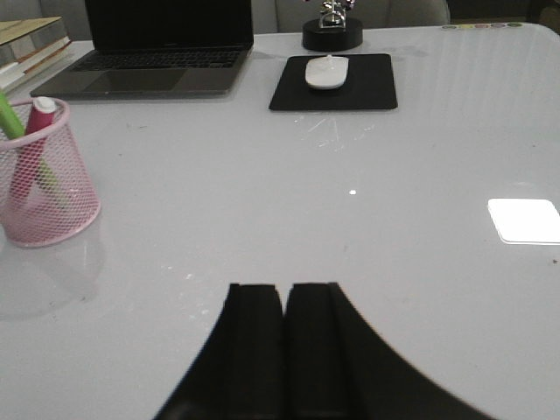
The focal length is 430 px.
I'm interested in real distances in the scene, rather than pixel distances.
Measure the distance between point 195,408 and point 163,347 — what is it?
0.754 ft

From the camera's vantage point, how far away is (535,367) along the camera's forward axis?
0.819 ft

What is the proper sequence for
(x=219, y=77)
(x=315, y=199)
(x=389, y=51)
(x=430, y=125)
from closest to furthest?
(x=315, y=199)
(x=430, y=125)
(x=219, y=77)
(x=389, y=51)

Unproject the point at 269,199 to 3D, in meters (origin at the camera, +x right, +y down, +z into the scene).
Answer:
(-0.008, 0.000, 0.401)

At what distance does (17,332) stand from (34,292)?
3.6 centimetres

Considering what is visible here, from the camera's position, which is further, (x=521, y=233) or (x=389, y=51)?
(x=389, y=51)

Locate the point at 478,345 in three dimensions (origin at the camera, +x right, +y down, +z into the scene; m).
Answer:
(0.122, 0.088, 0.264)

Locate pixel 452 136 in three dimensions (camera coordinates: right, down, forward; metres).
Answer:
(0.190, -0.068, 0.468)

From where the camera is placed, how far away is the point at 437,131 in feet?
1.581

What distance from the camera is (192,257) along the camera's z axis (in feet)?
1.133

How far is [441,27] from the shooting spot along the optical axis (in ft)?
2.597

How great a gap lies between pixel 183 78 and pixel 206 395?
0.632 metres

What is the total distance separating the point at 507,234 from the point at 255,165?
0.788 feet

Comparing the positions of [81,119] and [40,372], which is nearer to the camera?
[40,372]

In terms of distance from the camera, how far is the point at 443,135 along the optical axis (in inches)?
18.64

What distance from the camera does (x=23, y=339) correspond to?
0.293 metres

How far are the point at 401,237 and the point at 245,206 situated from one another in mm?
140

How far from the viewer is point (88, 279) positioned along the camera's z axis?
335 millimetres

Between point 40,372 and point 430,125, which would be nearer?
point 40,372

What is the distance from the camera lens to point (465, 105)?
1.730 feet

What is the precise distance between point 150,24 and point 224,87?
0.267 metres

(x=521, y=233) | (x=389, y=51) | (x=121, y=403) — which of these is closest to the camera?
(x=121, y=403)

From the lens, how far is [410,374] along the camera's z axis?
74 millimetres
